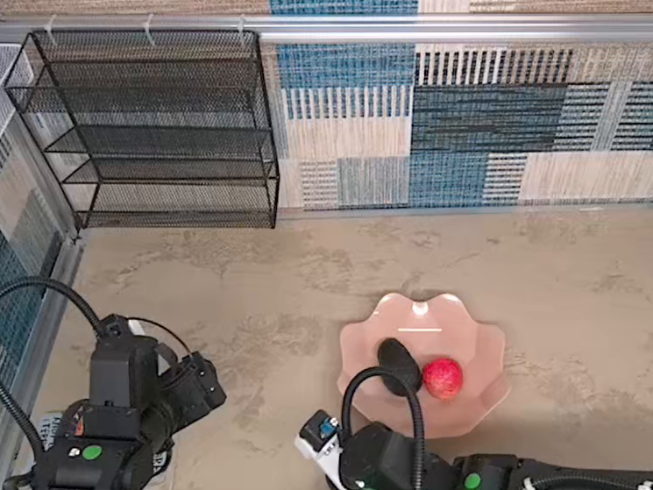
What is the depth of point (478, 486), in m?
0.592
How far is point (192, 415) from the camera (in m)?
0.735
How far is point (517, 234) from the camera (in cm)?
120.4
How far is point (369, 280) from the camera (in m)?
1.133
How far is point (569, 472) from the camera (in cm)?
55.1
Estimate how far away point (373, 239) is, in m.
1.197
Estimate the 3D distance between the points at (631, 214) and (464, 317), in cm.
45.0
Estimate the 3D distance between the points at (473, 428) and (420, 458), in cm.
29.9
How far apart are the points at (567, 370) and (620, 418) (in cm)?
10.2
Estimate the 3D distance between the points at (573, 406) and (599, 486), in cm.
47.5
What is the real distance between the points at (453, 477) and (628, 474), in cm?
16.1
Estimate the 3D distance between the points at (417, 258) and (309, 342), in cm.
25.8
